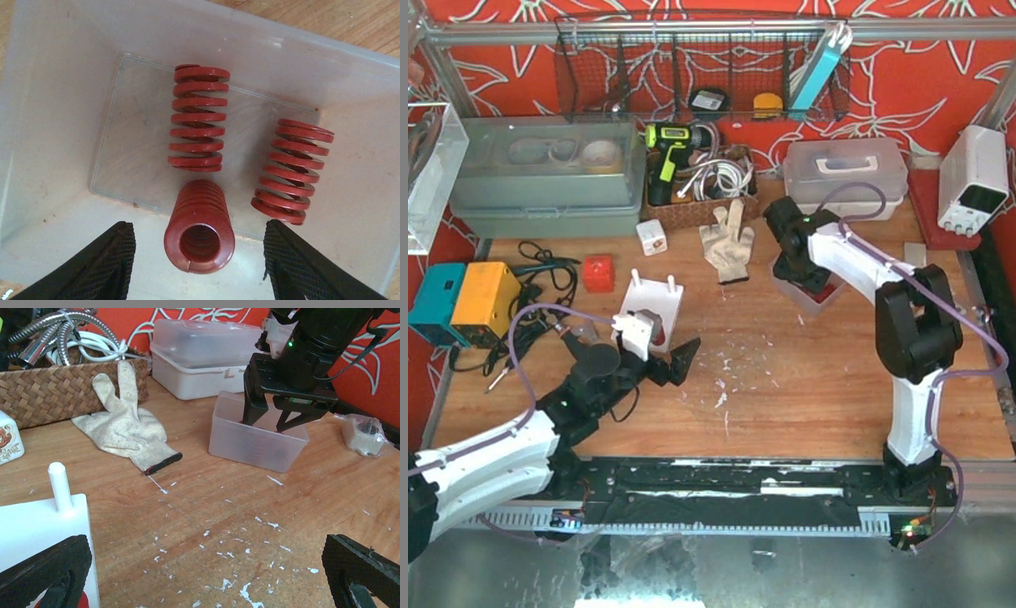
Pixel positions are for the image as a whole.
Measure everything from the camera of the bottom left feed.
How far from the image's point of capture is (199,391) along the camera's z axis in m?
0.535

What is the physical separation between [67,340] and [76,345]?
2.3 cm

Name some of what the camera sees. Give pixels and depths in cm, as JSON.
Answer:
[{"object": "frosted tub", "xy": [256, 442], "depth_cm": 36.6}, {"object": "glove", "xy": [128, 427], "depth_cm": 37.5}]

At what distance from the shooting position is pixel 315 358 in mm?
242

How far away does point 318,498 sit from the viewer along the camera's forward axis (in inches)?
14.33

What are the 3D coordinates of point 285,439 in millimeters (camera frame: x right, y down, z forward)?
(117, -31, 350)

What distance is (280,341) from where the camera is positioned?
31.6cm

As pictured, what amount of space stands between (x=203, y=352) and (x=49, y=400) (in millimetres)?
293

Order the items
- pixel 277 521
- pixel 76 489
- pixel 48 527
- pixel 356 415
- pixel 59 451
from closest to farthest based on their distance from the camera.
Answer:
pixel 48 527
pixel 76 489
pixel 277 521
pixel 59 451
pixel 356 415

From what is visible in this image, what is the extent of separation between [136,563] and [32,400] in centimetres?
27.1

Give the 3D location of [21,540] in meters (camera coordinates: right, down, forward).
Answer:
(-0.164, 0.071, 0.216)

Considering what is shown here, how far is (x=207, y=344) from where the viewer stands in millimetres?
482

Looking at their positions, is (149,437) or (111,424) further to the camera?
(149,437)

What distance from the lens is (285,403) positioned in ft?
0.938

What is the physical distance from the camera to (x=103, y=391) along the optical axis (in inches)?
15.33

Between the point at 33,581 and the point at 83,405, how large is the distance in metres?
0.374

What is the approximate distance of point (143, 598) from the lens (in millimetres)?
212

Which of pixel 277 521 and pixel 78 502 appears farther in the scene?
pixel 277 521
